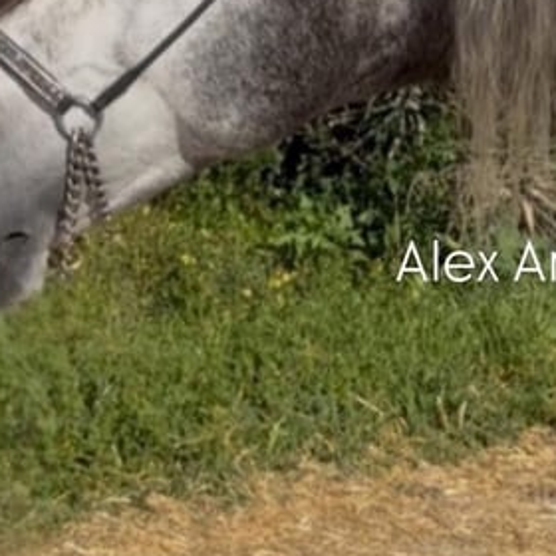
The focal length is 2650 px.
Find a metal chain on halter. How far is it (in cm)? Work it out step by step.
Location: (78, 193)
Edges: (66, 267), (88, 128)
Apparent size = sqrt((88 - 66)^2 + (267 - 128)^2) = 141 px
Real size ≈ 12.8 cm
Depth = focal length * real size / apparent size = 2650 * 12.8 / 141 = 240.6 cm
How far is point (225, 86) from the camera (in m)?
2.42
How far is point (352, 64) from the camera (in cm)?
245.8
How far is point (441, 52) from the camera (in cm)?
247.1
